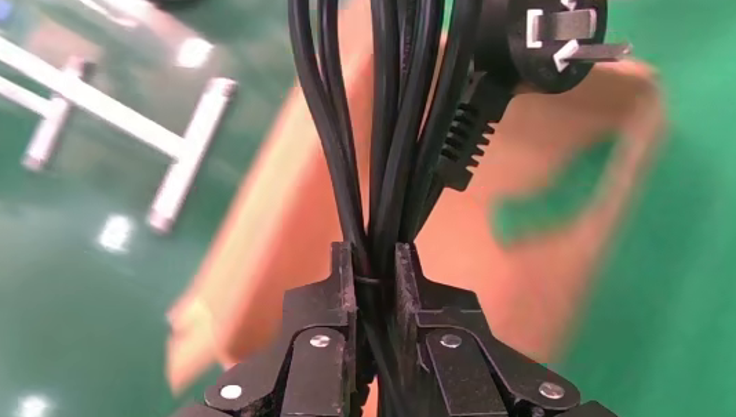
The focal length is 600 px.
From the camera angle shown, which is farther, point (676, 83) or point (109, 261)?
point (109, 261)

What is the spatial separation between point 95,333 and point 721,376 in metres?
0.47

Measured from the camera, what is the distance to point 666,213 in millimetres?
312

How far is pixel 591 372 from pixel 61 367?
45.6 cm

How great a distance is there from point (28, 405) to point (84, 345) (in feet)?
0.30

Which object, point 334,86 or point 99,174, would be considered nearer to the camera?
point 334,86

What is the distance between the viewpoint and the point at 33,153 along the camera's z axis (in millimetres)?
674

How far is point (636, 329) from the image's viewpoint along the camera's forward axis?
301 millimetres

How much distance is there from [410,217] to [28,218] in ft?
2.01

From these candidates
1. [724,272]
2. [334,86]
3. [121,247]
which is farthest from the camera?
[121,247]

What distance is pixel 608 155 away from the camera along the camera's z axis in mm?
322

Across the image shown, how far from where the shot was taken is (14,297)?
0.60 metres

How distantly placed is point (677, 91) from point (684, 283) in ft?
0.34

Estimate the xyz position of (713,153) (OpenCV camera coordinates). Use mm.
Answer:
(173, -27, 313)

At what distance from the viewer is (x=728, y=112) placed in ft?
1.04

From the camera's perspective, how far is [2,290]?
618 mm

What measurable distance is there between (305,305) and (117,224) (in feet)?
1.52

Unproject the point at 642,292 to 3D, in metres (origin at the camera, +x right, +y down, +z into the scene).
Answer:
(0.138, 0.043, 0.306)

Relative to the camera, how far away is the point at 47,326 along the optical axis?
21.83 inches

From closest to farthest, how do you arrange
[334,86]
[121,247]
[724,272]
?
[334,86] < [724,272] < [121,247]

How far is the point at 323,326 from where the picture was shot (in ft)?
0.41

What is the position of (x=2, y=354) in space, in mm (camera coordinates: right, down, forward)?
(-375, 148, 582)

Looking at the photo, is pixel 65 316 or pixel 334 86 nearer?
pixel 334 86
